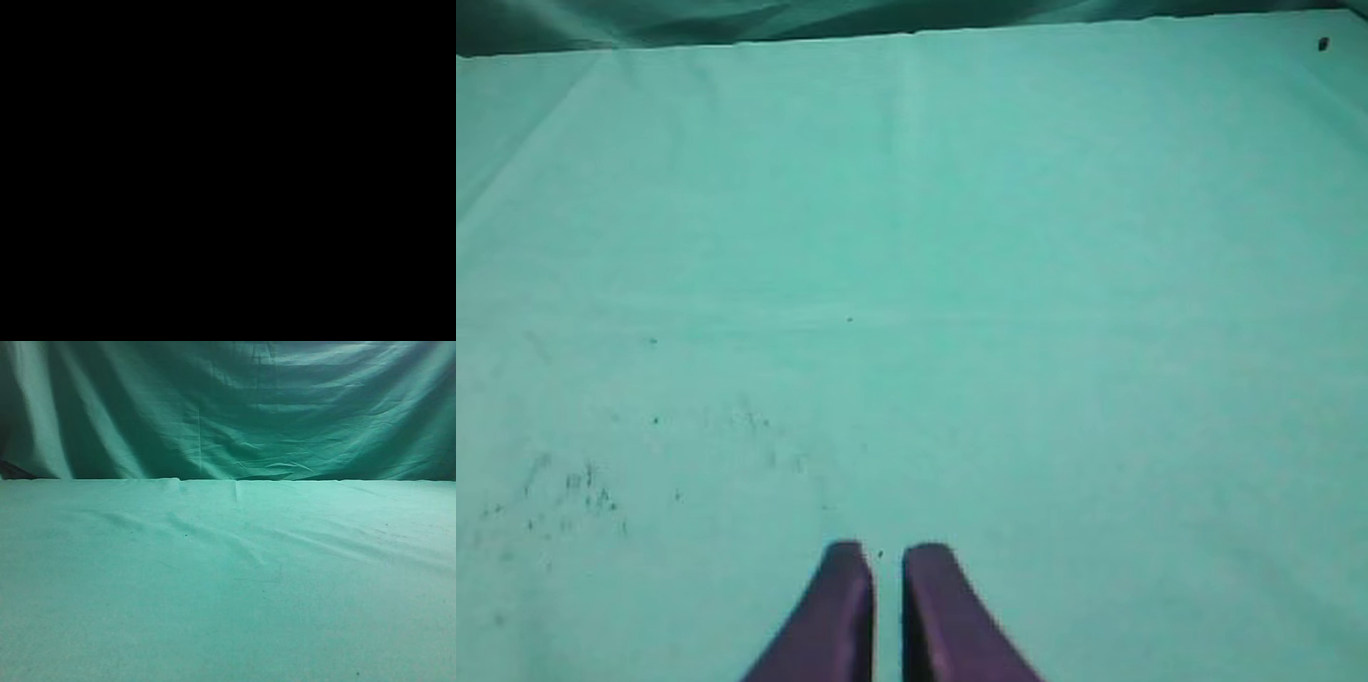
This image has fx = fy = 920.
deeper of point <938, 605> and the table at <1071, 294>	the table at <1071, 294>
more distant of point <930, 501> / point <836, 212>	point <836, 212>
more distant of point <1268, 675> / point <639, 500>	point <639, 500>
